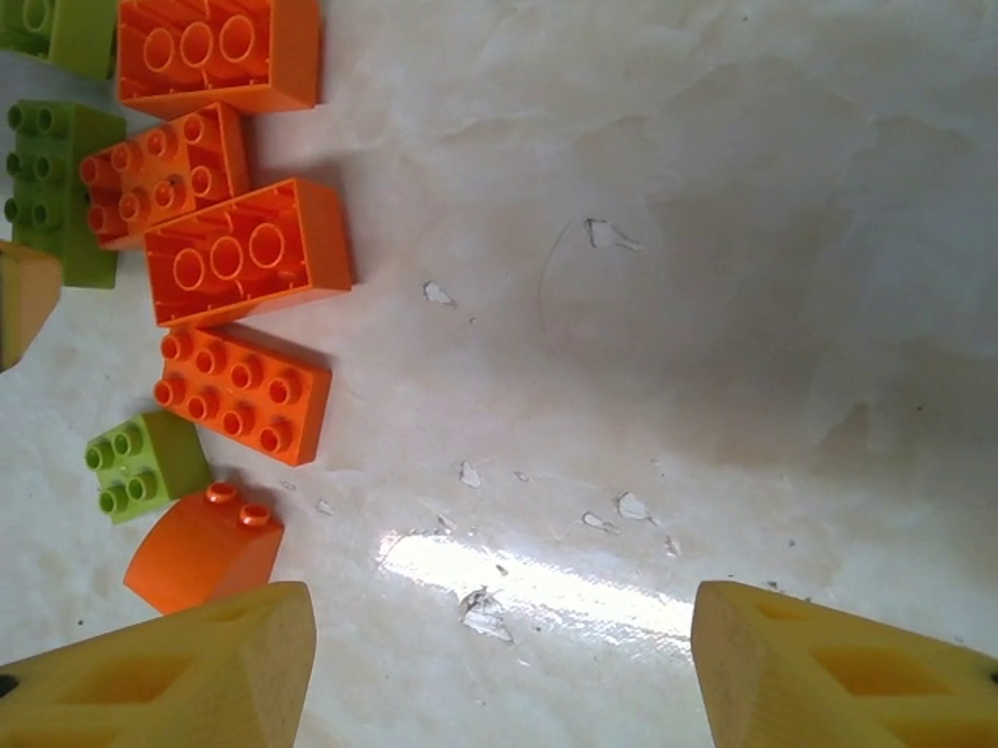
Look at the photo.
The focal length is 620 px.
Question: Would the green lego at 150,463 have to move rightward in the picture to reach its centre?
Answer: yes

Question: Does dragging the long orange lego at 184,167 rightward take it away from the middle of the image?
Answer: no

